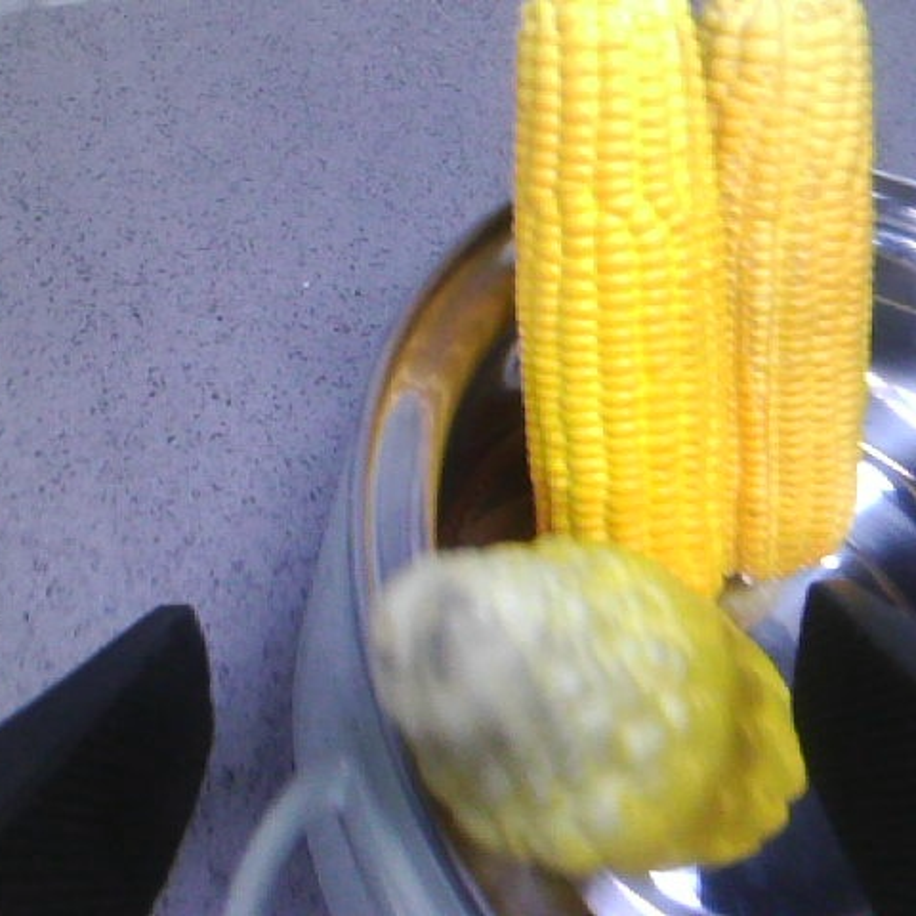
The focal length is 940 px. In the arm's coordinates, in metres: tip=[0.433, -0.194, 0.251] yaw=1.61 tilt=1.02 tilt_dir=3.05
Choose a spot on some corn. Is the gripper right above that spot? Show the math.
Corn: at (785, 62)
Spot straight below the gripper: (505, 653)
Offset right in the picture ≈ 0.062 m
Offset up in the picture ≈ 0.137 m
Picture right, in the arm's axes = (cos(yaw), sin(yaw)) = (cos(1.61), sin(1.61)) = (-0.039, 0.999)
Picture up, in the arm's axes = (-sin(yaw), cos(yaw)) = (-0.999, -0.039)
Move = offset right · picture right + offset up · picture up = 0.062 · (-0.039, 0.999) + 0.137 · (-0.999, -0.039) = (-0.139, 0.057) m
New position = tip + move = (0.433, -0.194) + (-0.139, 0.057) = (0.294, -0.137) m
Length of the move = √((-0.139)² + 0.057²) = 0.150 m
Lined up (within 0.02 m)? 0.150 ≥ 0.02, so no
